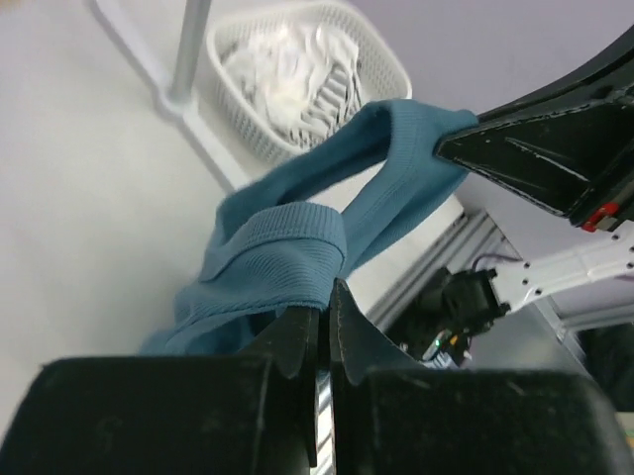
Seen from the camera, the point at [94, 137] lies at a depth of 48.0 centimetres.
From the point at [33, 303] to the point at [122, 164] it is 19.0 centimetres.
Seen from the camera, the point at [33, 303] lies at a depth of 39.1 centimetres.
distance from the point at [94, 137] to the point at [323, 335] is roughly 49.9 centimetres
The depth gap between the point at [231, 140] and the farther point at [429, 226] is 15.4 centimetres.
